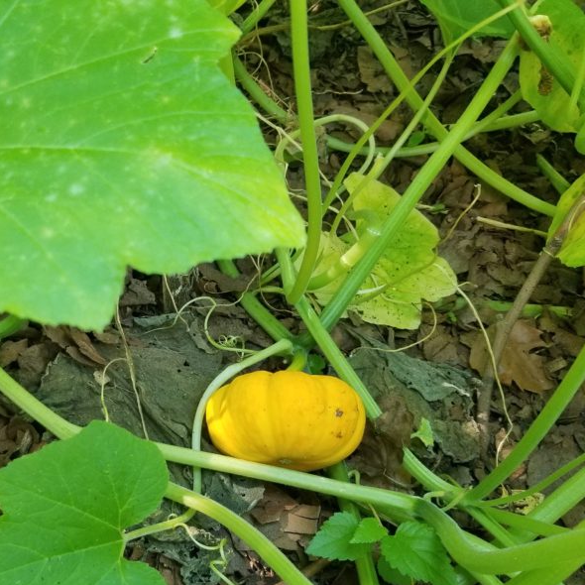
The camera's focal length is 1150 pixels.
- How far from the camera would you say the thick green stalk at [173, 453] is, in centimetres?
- 67.2 cm
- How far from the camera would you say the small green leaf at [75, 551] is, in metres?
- 0.590 m
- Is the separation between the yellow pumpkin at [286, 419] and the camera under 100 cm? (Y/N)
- Y
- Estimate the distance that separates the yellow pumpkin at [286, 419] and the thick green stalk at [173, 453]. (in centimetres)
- 6.9 cm
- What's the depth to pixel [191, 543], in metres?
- 0.694 m
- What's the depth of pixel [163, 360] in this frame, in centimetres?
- 74.3 cm
